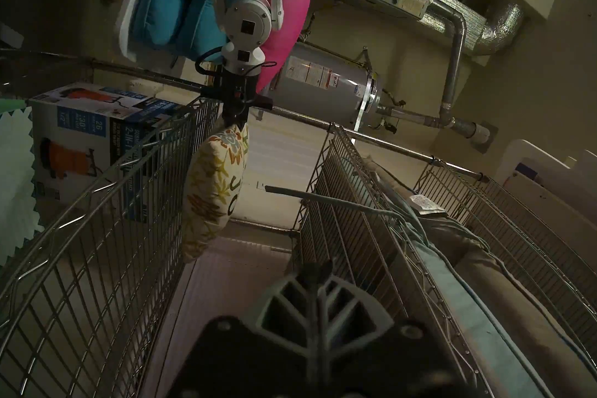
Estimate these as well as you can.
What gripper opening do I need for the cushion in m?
~0.10 meters

